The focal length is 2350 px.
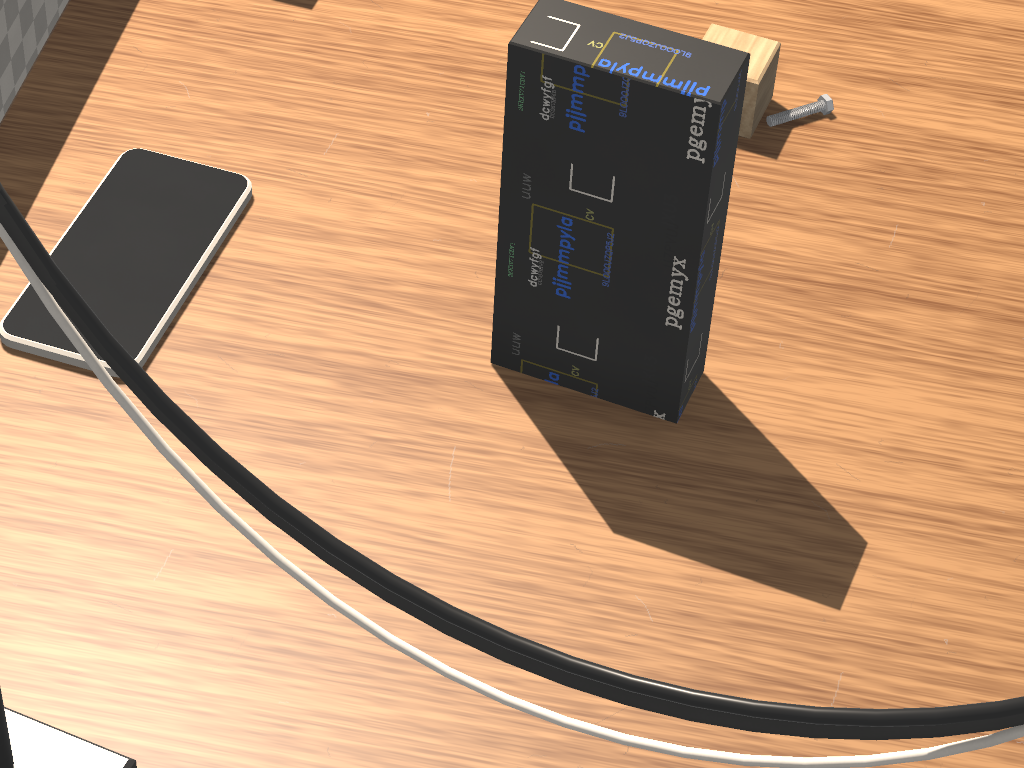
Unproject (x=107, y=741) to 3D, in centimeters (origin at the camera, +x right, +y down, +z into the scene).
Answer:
(-16.1, 14.2, 93.4)

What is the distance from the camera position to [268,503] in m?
0.718

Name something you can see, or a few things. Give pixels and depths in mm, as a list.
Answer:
- bolt [802,111]: 1224 mm

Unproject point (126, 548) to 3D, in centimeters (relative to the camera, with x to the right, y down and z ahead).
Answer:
(-16.5, 7.0, 100.4)

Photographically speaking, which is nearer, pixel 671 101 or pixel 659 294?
pixel 671 101

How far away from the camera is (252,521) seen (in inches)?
40.07

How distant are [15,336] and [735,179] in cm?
36.9

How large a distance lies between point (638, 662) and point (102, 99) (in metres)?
0.443

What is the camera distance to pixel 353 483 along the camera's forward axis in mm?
1036

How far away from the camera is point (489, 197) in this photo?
117.5cm

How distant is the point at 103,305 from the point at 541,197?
225 millimetres

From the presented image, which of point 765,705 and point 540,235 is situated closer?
point 765,705

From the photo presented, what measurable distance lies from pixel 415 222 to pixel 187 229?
11.2 cm

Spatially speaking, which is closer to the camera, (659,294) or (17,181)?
(659,294)

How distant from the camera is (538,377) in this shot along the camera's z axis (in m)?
1.085

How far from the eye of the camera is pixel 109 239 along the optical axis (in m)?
1.128

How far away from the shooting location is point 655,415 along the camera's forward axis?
107.1 cm

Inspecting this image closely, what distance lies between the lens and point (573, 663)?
710 mm
